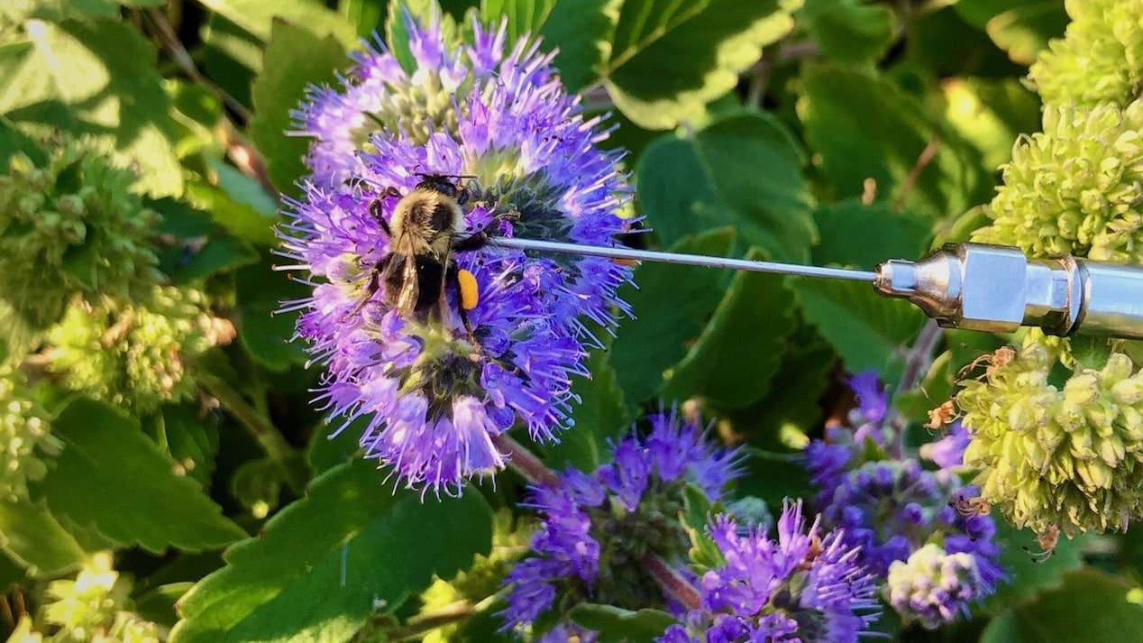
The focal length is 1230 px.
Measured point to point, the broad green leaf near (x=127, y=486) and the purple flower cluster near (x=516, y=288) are 6 centimetres apart.
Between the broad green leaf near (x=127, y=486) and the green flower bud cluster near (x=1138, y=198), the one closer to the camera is the green flower bud cluster.
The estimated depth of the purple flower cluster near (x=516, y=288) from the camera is 12 centimetres.
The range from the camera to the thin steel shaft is 12 centimetres.
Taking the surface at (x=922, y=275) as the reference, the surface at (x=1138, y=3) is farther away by 2 centimetres.
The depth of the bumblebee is 11 centimetres.
